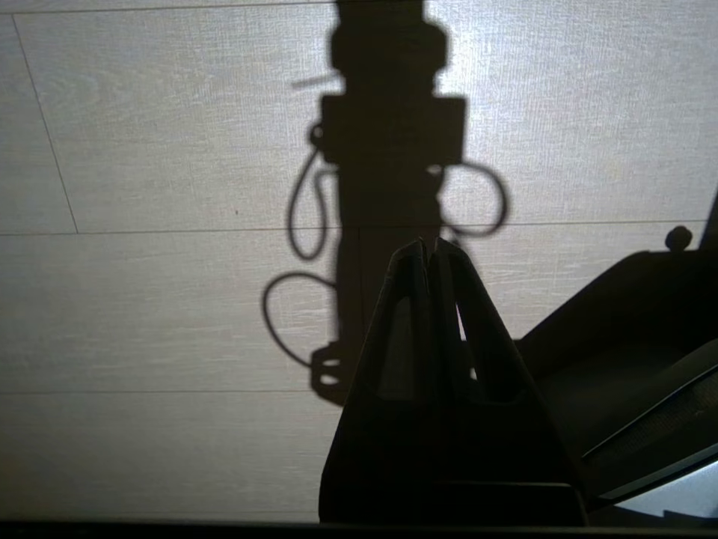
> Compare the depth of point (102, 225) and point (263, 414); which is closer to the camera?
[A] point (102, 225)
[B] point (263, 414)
A
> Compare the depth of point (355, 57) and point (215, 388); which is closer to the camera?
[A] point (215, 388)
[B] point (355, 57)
B
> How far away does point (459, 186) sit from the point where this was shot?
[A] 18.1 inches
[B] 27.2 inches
A
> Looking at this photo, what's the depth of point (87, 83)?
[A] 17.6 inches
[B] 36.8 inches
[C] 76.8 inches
A
